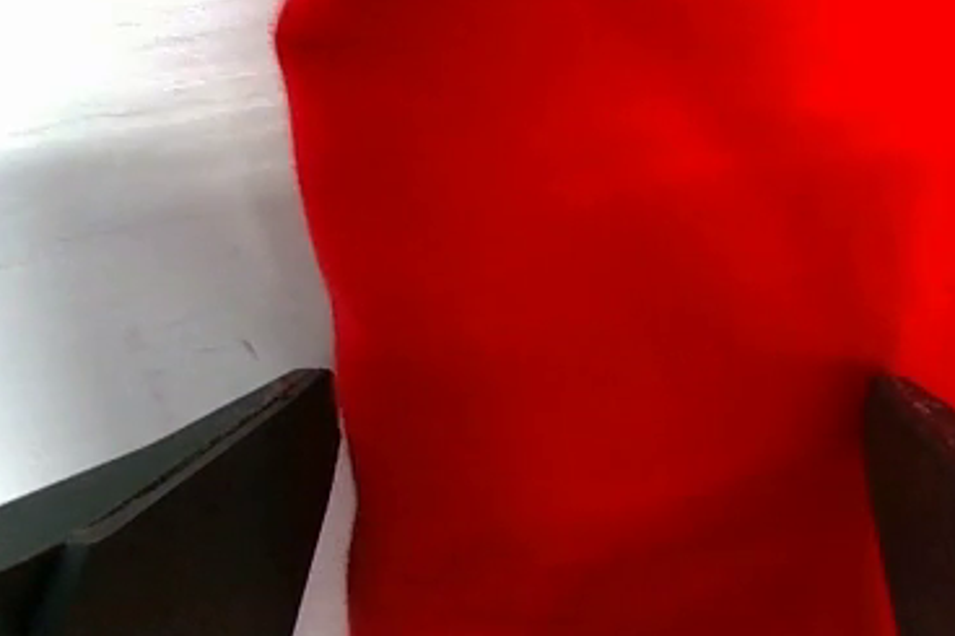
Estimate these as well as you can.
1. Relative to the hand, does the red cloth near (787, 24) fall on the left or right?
Right.
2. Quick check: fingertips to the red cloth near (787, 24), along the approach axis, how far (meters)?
0.03m.
